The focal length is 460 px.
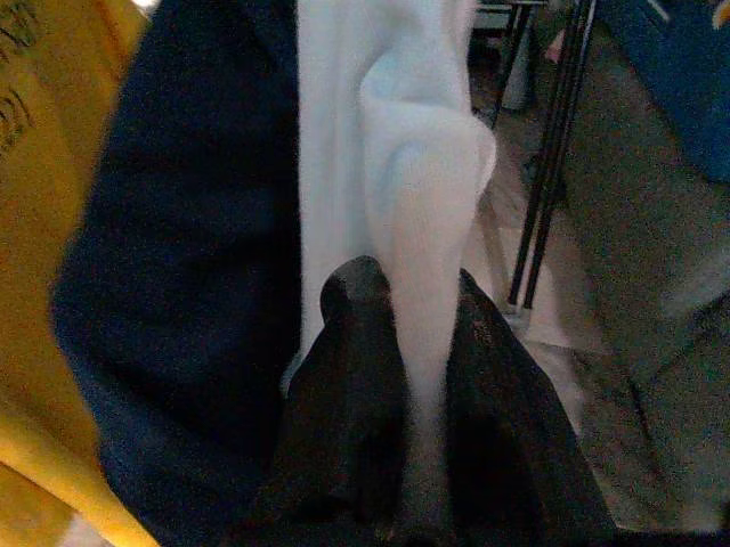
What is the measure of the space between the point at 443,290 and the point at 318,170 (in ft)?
0.17

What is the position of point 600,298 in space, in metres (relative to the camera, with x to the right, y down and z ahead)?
(0.397, 0.048, 0.773)

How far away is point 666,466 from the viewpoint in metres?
0.64

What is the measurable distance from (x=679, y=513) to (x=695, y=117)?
21.60 inches

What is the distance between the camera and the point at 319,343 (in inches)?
2.64

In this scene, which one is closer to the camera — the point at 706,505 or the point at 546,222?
the point at 706,505

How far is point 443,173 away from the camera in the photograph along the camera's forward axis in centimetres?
6.4

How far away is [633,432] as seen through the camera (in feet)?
2.46

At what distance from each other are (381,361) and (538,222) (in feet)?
2.49

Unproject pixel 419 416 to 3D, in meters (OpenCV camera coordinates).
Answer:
(0.007, 0.020, 0.062)

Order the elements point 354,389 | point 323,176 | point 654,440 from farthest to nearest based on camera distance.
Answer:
point 654,440
point 323,176
point 354,389

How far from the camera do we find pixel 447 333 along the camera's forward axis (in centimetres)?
6.4

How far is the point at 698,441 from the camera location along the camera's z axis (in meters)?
0.57

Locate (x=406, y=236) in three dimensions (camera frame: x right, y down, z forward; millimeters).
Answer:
(6, -5, 65)

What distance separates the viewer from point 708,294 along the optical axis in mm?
512

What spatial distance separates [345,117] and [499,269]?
2.931ft

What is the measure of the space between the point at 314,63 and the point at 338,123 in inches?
0.58

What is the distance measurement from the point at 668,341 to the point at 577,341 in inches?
10.43

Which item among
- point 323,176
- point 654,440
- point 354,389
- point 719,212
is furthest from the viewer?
point 654,440

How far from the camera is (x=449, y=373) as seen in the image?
62 millimetres

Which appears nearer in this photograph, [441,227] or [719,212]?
[441,227]

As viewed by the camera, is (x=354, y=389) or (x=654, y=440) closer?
(x=354, y=389)

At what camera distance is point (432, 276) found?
0.212ft
